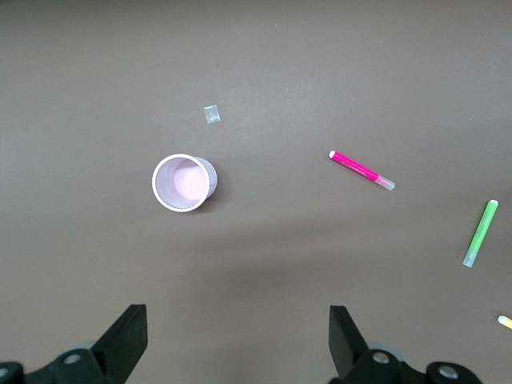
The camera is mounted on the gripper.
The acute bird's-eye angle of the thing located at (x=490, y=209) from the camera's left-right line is 75°.
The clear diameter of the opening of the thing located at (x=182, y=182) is 8.5 centimetres.
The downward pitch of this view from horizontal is 84°.
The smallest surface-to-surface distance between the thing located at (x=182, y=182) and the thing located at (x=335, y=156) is 20.3 centimetres.
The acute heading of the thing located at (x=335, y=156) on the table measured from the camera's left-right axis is 28°.
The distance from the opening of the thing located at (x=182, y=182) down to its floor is 8.6 centimetres.
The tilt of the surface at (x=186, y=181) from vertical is 88°.
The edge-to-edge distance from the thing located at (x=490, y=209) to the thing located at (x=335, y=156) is 17.2 centimetres.
